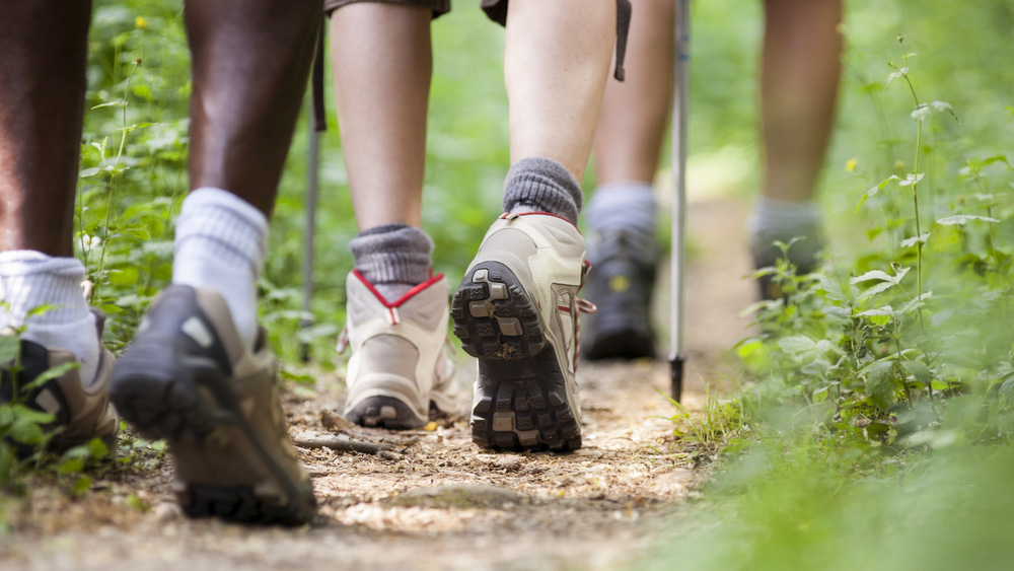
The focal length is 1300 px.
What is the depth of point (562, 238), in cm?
143.0
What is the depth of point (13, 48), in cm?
123.5
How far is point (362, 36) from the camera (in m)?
1.67
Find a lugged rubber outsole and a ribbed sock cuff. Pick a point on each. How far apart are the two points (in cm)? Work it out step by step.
Lugged rubber outsole: pixel (204, 436), depth: about 105.6 cm
Ribbed sock cuff: pixel (223, 228), depth: about 109.7 cm
Offset in the image plane: about 17.1 cm
Depth offset = 109.7 - 105.6 = 4.1 cm
Distance = sqrt(offset in the image plane^2 + depth offset^2) = sqrt(17.1^2 + 4.1^2) = 17.6 cm
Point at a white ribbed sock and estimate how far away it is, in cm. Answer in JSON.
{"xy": [223, 253], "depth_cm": 109.6}
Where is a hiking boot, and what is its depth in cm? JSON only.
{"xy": [524, 332], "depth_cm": 135.5}
